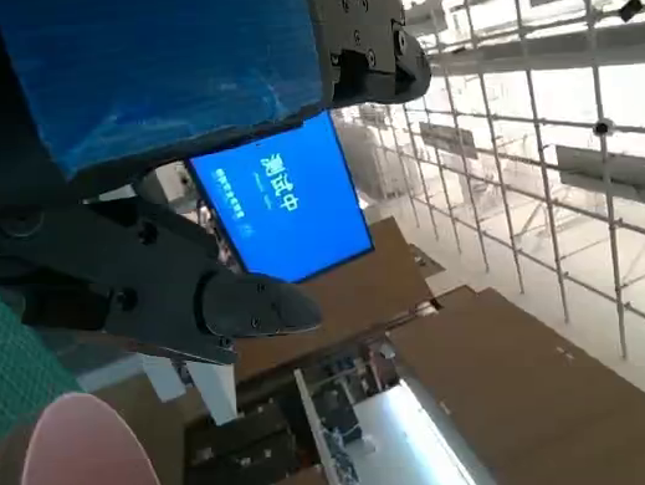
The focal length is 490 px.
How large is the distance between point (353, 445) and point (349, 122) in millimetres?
3750

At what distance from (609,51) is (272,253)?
2.597 m

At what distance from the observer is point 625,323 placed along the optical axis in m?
3.192

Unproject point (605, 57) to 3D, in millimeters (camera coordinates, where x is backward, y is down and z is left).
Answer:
(-2795, -1080, -1658)

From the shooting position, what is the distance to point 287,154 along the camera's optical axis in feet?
3.821

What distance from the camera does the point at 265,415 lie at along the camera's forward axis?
3.008 meters

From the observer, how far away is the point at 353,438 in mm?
3049

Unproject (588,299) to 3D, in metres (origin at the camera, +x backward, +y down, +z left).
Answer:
(-3.489, 0.413, -1.942)

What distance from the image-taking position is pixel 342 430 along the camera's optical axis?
3.031 metres

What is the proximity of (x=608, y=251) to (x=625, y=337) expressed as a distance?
597 millimetres

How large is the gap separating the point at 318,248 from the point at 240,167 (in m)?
0.286

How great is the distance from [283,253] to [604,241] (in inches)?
117.27

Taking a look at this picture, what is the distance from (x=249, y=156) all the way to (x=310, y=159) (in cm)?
14.6

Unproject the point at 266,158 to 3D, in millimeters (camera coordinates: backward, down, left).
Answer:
(-1156, -197, 131)

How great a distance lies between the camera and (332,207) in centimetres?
123.3

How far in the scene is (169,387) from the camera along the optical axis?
1.068 metres

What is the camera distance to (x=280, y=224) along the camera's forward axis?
1.214m

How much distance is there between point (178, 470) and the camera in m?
2.743
